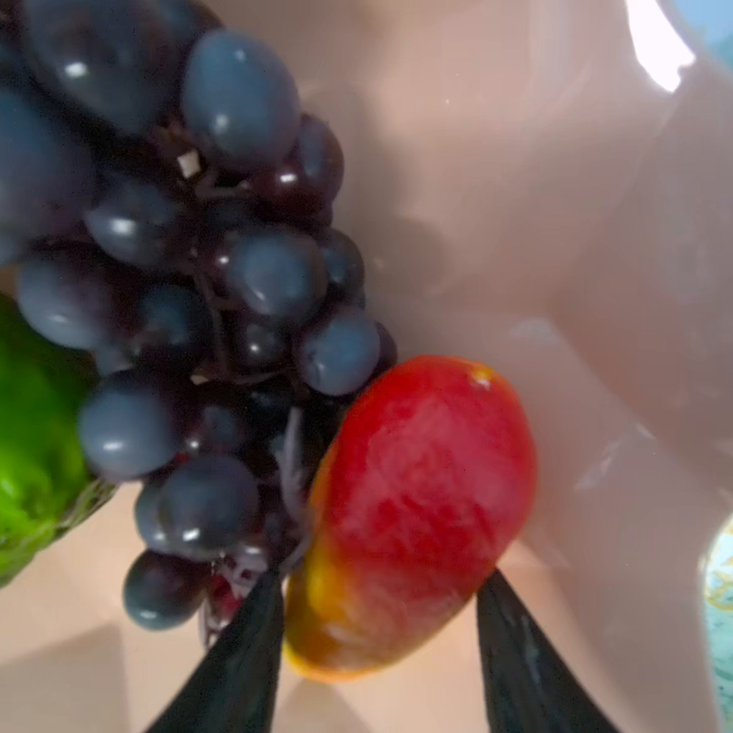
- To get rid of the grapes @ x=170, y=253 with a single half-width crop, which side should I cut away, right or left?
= left
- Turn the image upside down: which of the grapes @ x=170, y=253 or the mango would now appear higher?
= the mango
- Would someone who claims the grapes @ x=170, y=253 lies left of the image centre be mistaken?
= no
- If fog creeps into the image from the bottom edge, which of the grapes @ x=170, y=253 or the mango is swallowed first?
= the mango
